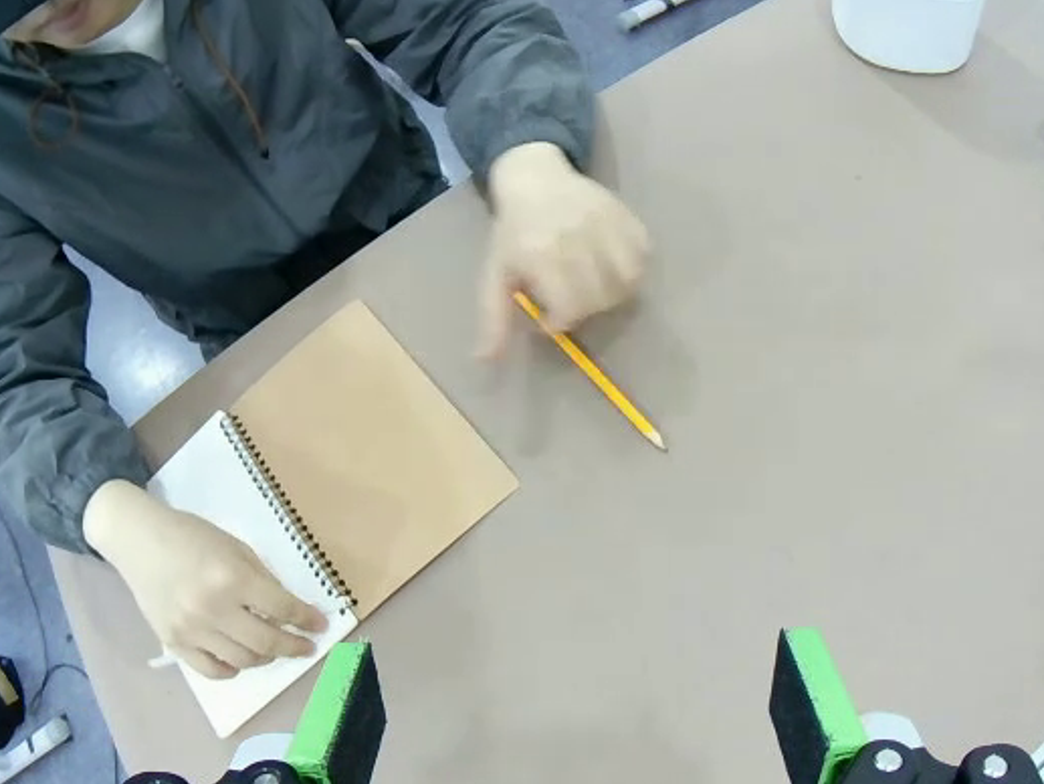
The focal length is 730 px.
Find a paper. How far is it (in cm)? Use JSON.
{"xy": [384, 467], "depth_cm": 50.1}
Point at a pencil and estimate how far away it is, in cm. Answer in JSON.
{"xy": [631, 411], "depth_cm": 47.2}
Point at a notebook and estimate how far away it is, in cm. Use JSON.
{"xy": [344, 467], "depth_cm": 50.7}
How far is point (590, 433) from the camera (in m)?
0.48
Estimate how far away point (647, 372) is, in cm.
48.7
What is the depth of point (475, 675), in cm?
44.2
